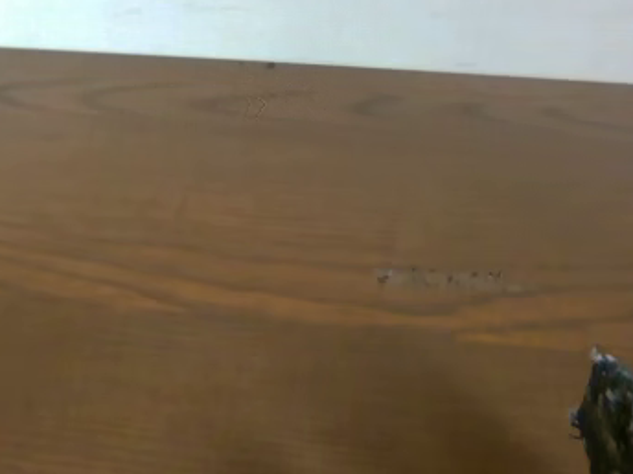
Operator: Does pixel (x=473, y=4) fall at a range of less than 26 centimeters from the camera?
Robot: no
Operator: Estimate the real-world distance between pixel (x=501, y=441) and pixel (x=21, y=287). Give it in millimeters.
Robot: 256
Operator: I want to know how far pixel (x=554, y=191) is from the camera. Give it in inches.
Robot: 16.7
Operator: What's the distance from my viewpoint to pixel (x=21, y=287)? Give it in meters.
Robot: 0.320
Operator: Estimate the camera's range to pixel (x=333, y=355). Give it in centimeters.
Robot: 29.7
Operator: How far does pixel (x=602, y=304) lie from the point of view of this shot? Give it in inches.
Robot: 13.3
